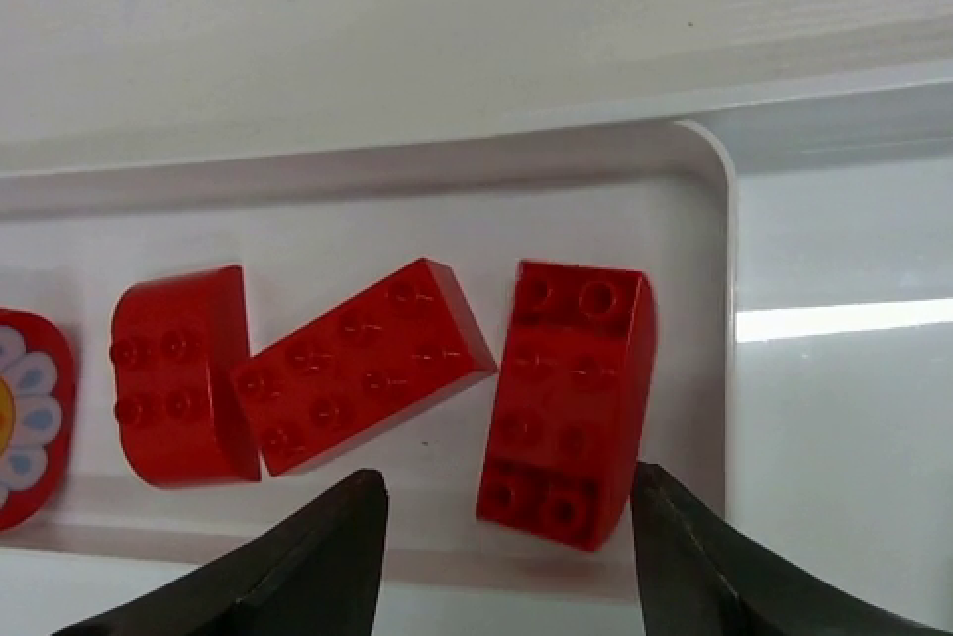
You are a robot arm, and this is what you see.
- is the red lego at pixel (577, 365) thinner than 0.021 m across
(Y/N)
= N
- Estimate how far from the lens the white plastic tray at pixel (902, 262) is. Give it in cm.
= 18.4
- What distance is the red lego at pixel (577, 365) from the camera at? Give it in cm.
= 18.0
